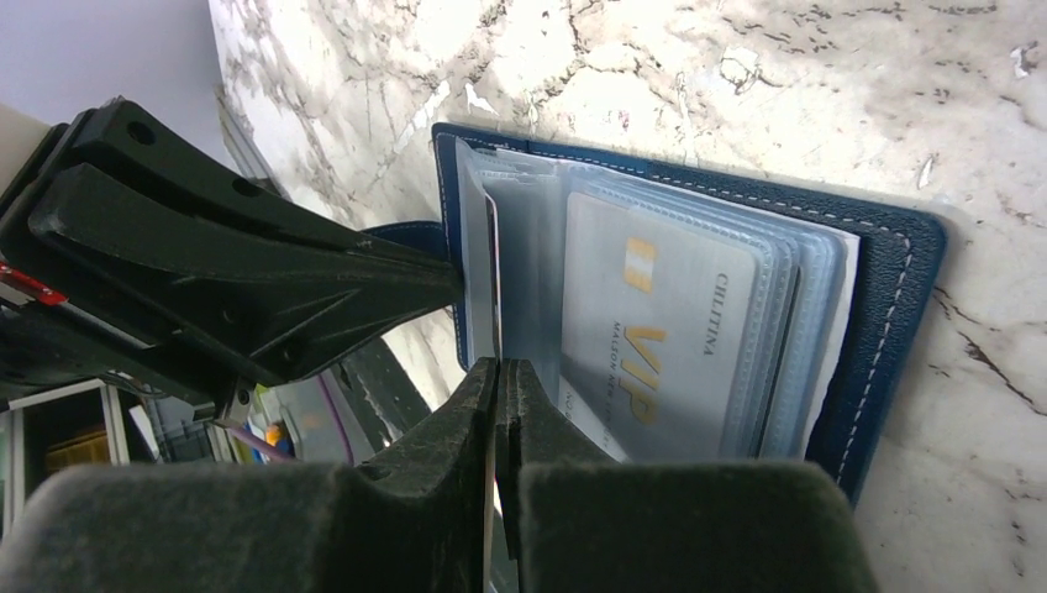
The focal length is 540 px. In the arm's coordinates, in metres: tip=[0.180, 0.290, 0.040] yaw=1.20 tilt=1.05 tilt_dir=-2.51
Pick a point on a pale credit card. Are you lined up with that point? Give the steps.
Pale credit card: at (659, 277)
Going straight down, the gripper lands at: (560, 346)
Gap right in the picture: about 0.037 m
Gap up in the picture: about 0.033 m
Picture right, in the arm's axes = (cos(yaw), sin(yaw)) = (cos(1.20), sin(1.20)) = (0.362, 0.932)
Picture up, in the arm's axes = (-sin(yaw), cos(yaw)) = (-0.932, 0.362)
Move = gap right * picture right + gap up * picture up = 0.037 * (0.362, 0.932) + 0.033 * (-0.932, 0.362) = (-0.017, 0.046) m
New position = tip + move = (0.180, 0.290) + (-0.017, 0.046) = (0.163, 0.336) m
Length of the move = sqrt((-0.017)^2 + 0.046^2) = 0.049 m
Lined up (within 0.02 m)? 0.049 >= 0.02, so no
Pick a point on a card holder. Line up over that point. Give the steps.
Card holder: at (903, 234)
Going straight down, the gripper lands at: (560, 346)
Gap right in the picture: about 0.078 m
Gap up in the picture: about 0.051 m
Picture right, in the arm's axes = (cos(yaw), sin(yaw)) = (cos(1.20), sin(1.20)) = (0.362, 0.932)
Picture up, in the arm's axes = (-sin(yaw), cos(yaw)) = (-0.932, 0.362)
Move = gap right * picture right + gap up * picture up = 0.078 * (0.362, 0.932) + 0.051 * (-0.932, 0.362) = (-0.019, 0.091) m
New position = tip + move = (0.180, 0.290) + (-0.019, 0.091) = (0.161, 0.381) m
Length of the move = sqrt((-0.019)^2 + 0.091^2) = 0.093 m
Already lined up (within 0.02 m)? 0.093 >= 0.02, so no
